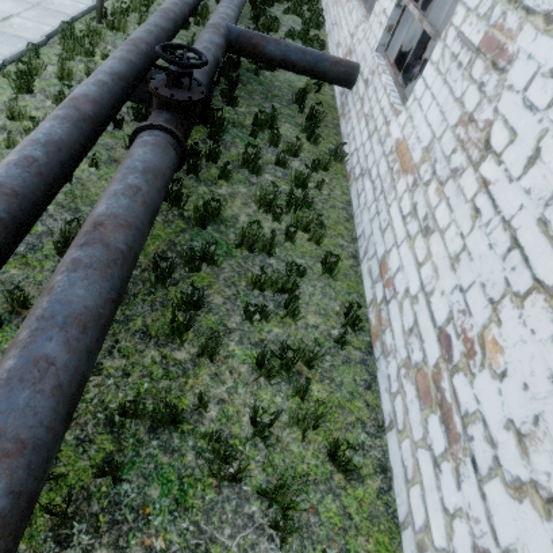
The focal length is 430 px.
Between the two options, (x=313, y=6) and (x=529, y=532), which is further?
(x=313, y=6)

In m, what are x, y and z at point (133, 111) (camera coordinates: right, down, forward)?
(-2.49, -2.89, 7.17)

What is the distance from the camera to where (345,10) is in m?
12.1

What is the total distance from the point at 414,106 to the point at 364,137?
193cm

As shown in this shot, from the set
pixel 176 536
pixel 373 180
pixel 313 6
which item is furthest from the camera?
pixel 313 6

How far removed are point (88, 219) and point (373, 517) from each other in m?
3.72

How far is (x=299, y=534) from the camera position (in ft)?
12.4

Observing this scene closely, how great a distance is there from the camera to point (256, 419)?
13.9ft

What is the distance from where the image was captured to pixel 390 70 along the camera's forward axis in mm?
7476

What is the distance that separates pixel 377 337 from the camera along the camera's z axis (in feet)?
17.7

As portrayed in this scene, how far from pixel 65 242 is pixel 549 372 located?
15.1 ft

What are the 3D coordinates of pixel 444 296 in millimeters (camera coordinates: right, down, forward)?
(1571, 164, 4160)

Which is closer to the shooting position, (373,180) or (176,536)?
(176,536)

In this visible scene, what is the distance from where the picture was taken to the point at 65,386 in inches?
113

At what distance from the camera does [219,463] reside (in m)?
4.05

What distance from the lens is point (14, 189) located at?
377 centimetres

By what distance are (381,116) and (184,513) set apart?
609 cm

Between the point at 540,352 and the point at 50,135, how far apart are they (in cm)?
478

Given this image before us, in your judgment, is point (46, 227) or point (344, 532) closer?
point (344, 532)

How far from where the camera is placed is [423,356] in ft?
14.1

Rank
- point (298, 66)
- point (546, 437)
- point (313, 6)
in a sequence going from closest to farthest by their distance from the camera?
point (546, 437)
point (298, 66)
point (313, 6)

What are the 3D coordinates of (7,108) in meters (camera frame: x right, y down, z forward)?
(-4.07, -2.55, 6.18)

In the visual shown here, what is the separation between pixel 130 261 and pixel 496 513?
10.8 ft
